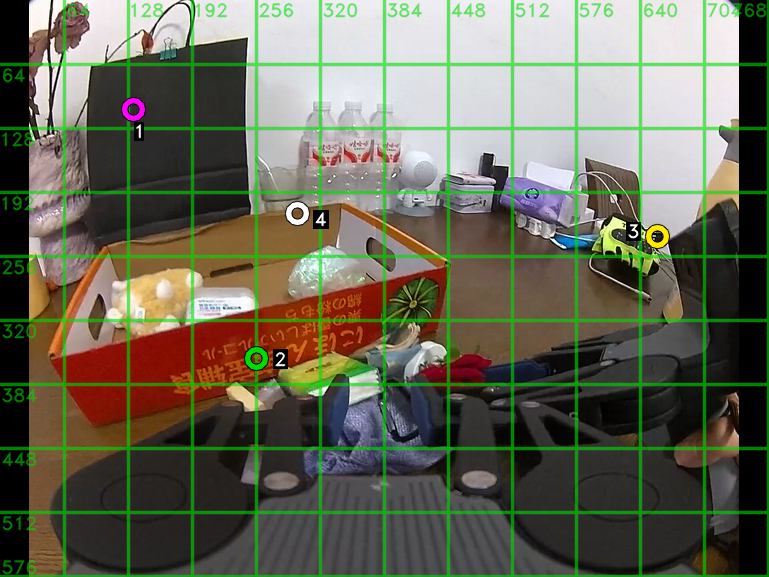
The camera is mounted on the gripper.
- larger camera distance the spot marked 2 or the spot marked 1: spot marked 1
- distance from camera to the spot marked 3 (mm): 677
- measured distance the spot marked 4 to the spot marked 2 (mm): 251
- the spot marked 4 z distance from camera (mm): 429
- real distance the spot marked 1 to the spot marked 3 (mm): 1140
